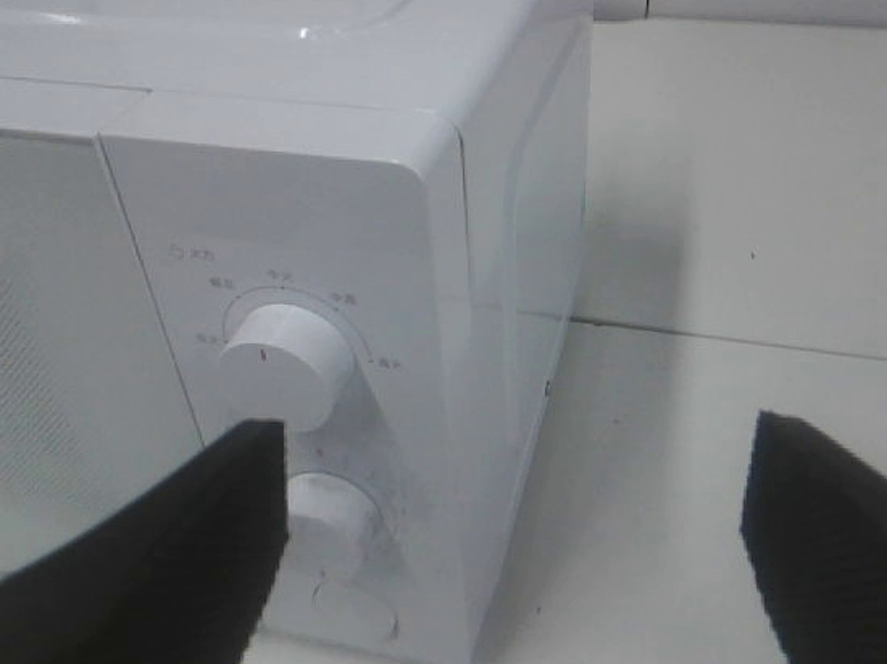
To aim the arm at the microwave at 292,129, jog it 5.8 cm to the left and 2.9 cm up.
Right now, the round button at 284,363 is 12.7 cm from the gripper tips.
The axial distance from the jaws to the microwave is 11.8 cm.
